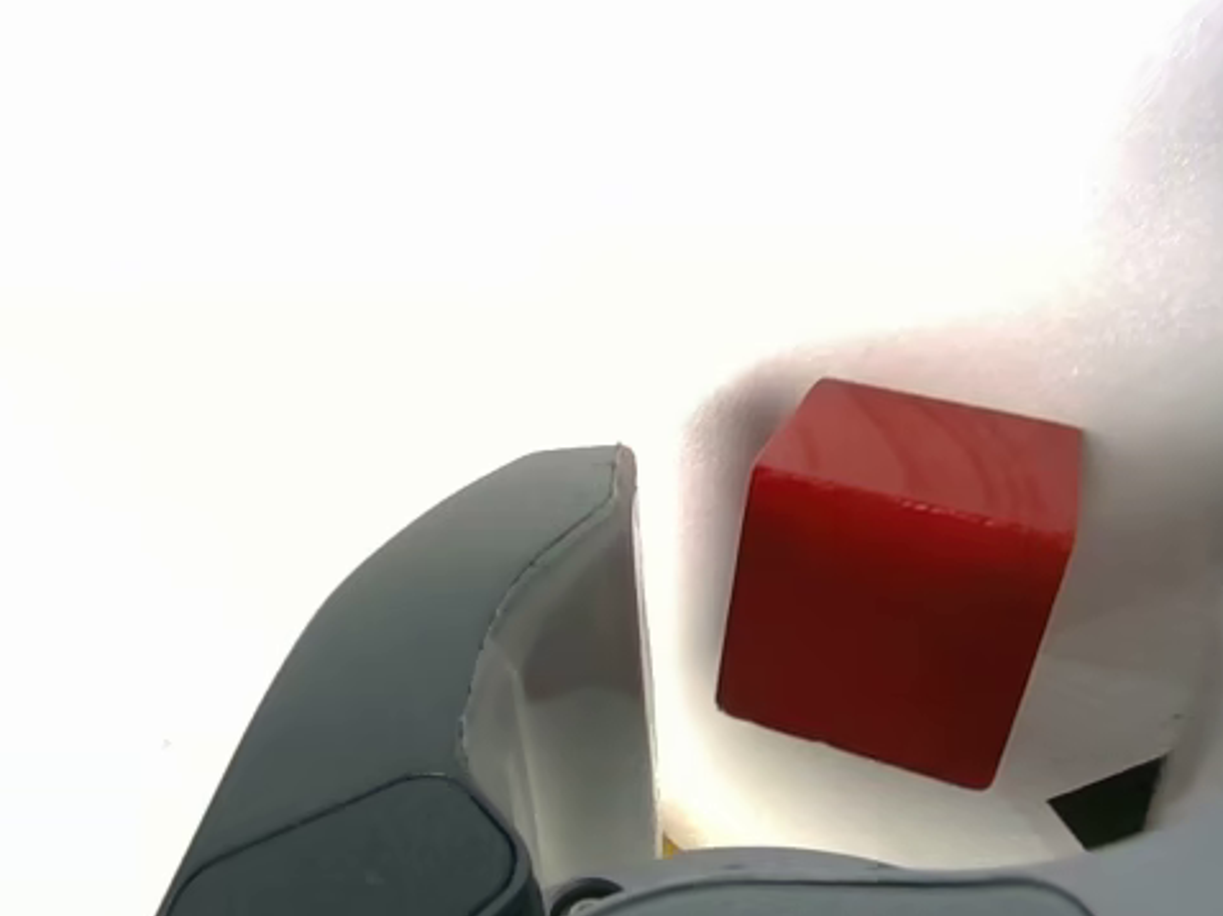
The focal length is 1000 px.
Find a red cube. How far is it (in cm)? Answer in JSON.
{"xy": [907, 536], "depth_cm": 12.5}
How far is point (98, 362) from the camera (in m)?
0.224
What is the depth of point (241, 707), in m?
0.259
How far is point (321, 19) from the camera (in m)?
0.167
